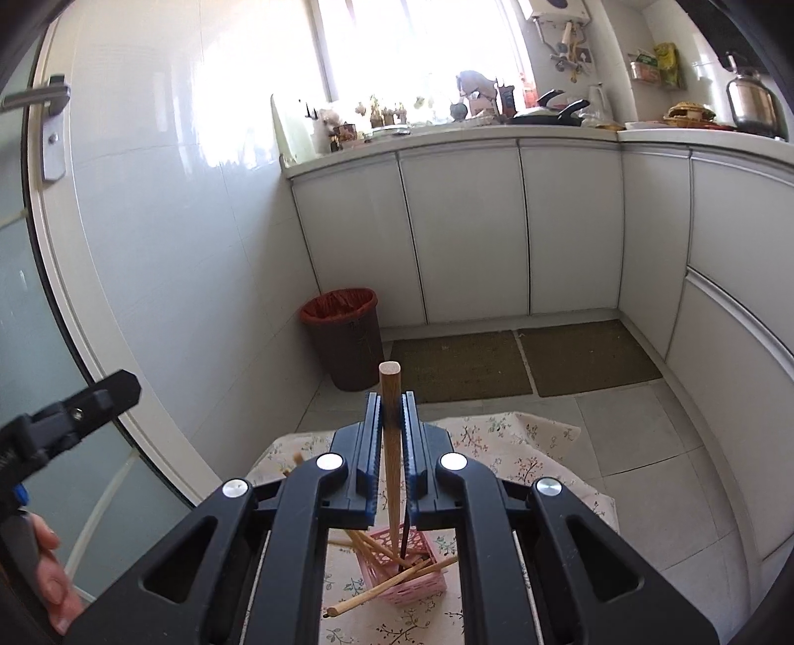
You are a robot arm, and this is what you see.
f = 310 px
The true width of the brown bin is 232 mm.
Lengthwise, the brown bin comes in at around 370 mm.
